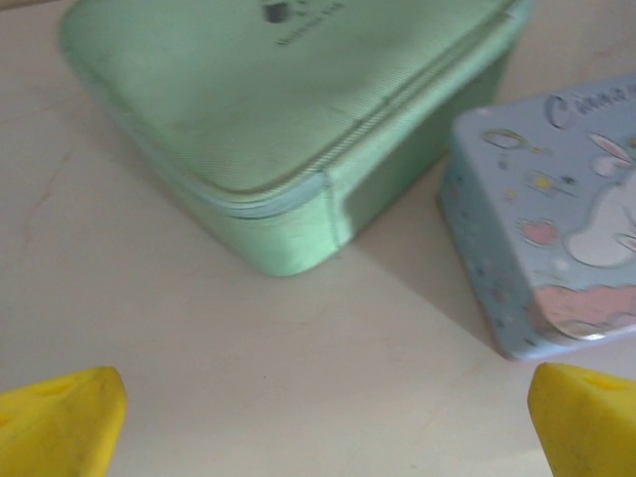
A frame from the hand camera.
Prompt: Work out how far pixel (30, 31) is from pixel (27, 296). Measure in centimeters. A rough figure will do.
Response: 31 centimeters

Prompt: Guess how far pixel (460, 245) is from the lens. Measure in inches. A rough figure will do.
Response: 10 inches

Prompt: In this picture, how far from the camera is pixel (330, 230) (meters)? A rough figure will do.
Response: 0.24 meters

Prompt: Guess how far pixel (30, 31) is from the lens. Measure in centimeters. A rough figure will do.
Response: 42 centimeters

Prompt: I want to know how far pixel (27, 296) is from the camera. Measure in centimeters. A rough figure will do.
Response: 28 centimeters

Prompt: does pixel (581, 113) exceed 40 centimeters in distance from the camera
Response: No

